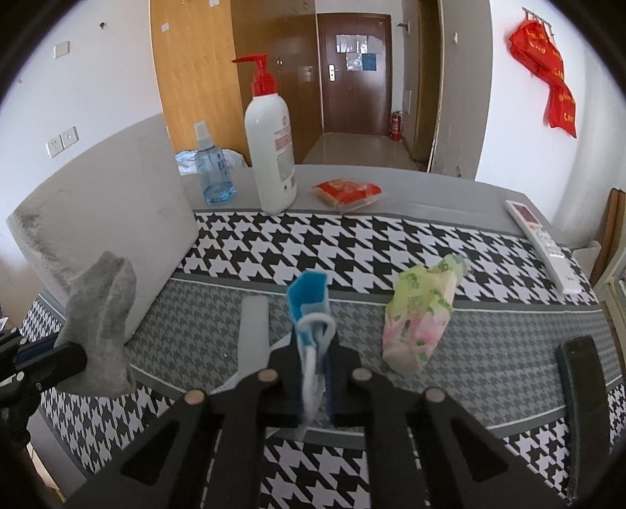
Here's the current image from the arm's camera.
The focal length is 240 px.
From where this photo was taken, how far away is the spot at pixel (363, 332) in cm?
About 17.3 centimetres.
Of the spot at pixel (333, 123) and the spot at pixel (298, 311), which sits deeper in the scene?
The spot at pixel (333, 123).
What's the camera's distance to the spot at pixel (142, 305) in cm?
About 18.4 centimetres.
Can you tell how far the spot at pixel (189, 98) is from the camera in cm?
About 102.8 centimetres.
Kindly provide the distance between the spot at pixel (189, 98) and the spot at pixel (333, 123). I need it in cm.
About 267.3 centimetres.
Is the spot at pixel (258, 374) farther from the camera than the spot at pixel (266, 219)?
No.
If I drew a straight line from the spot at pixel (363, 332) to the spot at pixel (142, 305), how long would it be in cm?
About 20.2 centimetres.
